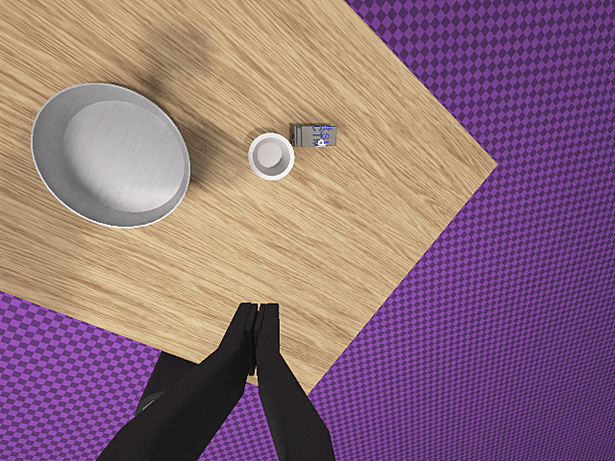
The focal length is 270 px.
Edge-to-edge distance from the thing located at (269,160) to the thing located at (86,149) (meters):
0.063 m
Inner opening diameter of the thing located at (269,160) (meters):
0.041 m
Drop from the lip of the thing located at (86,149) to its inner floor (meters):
0.025 m
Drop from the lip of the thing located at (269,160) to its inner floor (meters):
0.037 m
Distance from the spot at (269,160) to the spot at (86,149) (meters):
0.198 m
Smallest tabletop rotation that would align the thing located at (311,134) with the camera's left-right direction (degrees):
0°
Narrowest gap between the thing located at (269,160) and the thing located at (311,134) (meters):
0.007 m
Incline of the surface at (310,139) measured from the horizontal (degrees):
0°
